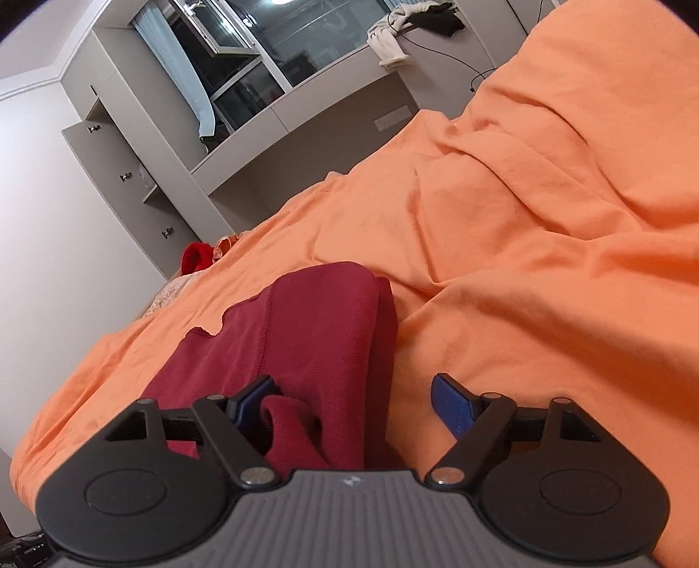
Query: Measure how far pixel x=353, y=236 and pixel x=465, y=345 are from each other.
A) 44 cm
B) 21 cm
C) 10 cm
Result: B)
Query: Can you see whether pixel x=215, y=427 or pixel x=353, y=236 is farther from the camera?
A) pixel x=353, y=236
B) pixel x=215, y=427
Result: A)
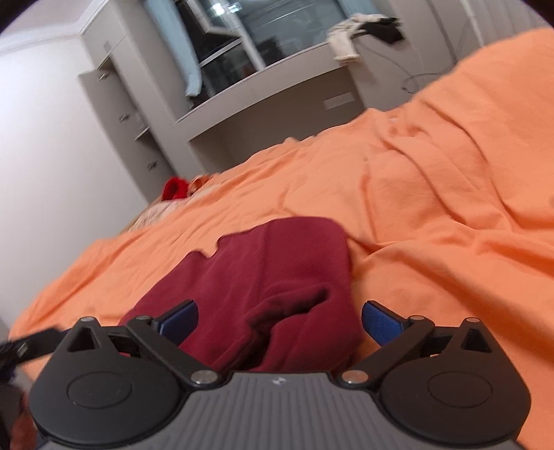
Query: Measure how far pixel x=412, y=92 and pixel x=349, y=133 are from each other.
A) 459 cm
B) 237 cm
C) 63 cm
D) 123 cm
Result: D)
Query: Can you see whether pixel x=394, y=51 or pixel x=277, y=34 is farther from the camera?
A) pixel x=394, y=51
B) pixel x=277, y=34
Result: B)
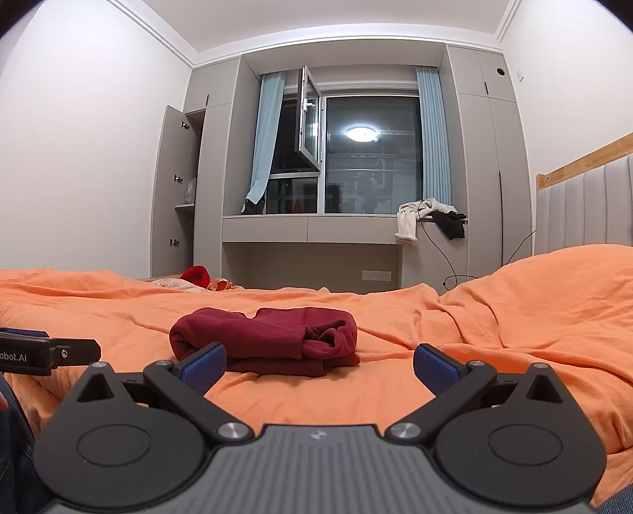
Query: Measure how far pixel x=188, y=114 and pixel x=114, y=265 are from each other.
A) 76 cm
B) 154 cm
Result: B)
Query: Can you see whether pixel x=378, y=176 or pixel x=239, y=186 is farther from the camera?
A) pixel x=378, y=176
B) pixel x=239, y=186
Result: A)
